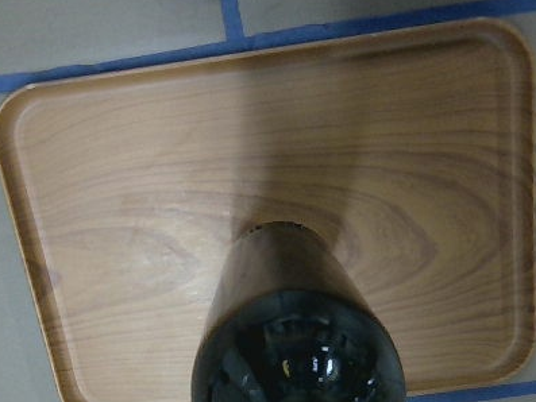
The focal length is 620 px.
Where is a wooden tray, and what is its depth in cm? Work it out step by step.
Pixel: (389, 140)
Edge pixels: (26, 264), (532, 195)
Span in pixels = sqrt((532 - 26)^2 + (264 - 195)^2) = 511 px
True span ≈ 31.2 cm
Depth = focal length * true span / span in pixels = 620 * 31.2 / 511 = 37.9 cm
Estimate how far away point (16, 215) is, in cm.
37.6
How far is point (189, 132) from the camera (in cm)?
36.5
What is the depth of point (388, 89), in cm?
35.7
